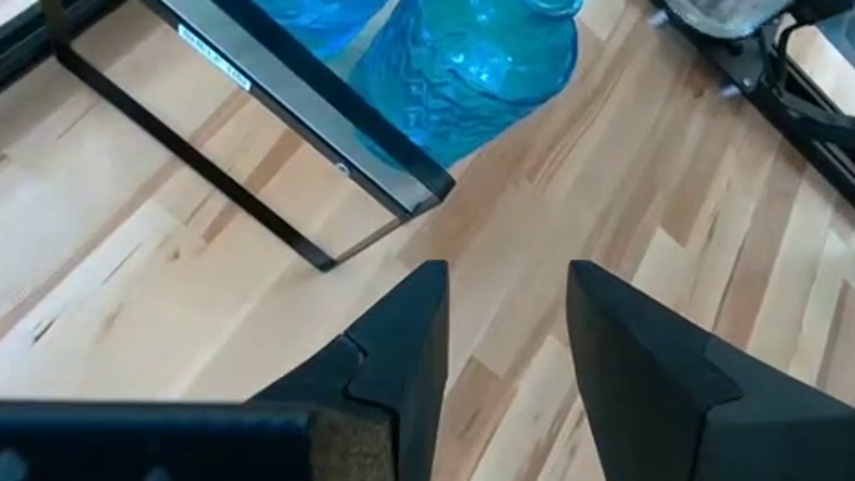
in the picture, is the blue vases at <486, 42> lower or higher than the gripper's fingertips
higher
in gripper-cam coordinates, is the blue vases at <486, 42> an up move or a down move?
up
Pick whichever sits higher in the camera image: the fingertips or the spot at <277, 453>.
the fingertips
